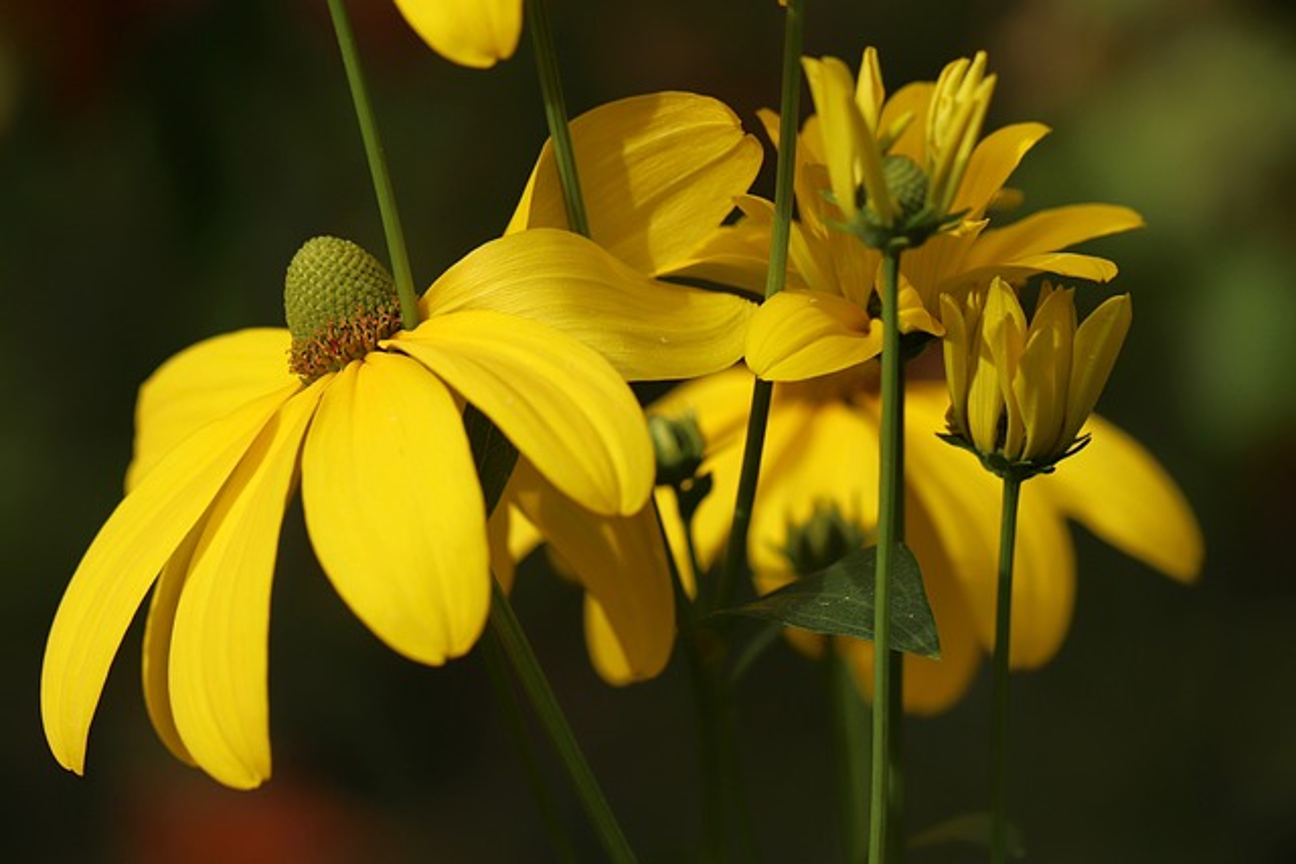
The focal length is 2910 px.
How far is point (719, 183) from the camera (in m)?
0.412
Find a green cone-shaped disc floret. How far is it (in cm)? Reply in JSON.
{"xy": [337, 306], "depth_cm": 40.4}
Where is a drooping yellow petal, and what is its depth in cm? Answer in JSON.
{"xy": [233, 610], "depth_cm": 36.3}
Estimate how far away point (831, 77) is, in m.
0.344
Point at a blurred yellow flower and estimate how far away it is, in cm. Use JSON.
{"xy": [934, 514], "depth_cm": 51.5}
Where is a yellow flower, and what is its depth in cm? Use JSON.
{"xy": [359, 478], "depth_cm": 36.2}
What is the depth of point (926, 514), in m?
0.515
